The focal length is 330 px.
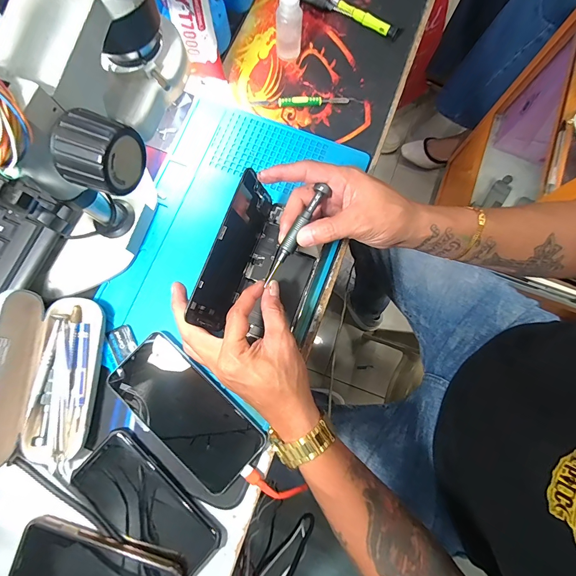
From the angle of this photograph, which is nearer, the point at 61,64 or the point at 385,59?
the point at 61,64

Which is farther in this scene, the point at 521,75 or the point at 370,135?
the point at 521,75

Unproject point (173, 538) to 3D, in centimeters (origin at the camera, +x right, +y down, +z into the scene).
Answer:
(-13.4, 29.2, 38.3)

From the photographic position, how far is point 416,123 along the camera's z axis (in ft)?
3.921

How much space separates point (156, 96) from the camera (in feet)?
0.970

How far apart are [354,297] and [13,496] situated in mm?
766

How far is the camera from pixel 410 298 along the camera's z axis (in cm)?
57.2

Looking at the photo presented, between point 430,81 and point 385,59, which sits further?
point 430,81

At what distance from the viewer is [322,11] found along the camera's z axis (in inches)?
17.02

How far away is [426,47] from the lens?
2.851 ft

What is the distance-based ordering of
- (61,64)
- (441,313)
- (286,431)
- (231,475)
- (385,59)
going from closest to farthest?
(61,64) → (286,431) → (385,59) → (441,313) → (231,475)

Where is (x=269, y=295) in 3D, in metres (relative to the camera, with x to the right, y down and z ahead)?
(-0.018, 0.007, 0.317)

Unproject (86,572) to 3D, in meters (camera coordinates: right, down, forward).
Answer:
(-0.205, 0.290, 0.335)

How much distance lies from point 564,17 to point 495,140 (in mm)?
245

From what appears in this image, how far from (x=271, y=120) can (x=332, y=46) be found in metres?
0.133

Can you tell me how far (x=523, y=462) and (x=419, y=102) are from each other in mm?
1276

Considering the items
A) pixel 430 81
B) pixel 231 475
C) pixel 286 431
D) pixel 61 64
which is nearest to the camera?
pixel 61 64

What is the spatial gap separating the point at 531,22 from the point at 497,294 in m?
0.610

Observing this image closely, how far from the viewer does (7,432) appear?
12.32 inches

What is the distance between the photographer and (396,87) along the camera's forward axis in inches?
16.58

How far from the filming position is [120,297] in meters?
0.368

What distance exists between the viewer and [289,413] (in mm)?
288

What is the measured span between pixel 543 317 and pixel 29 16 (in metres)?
0.679
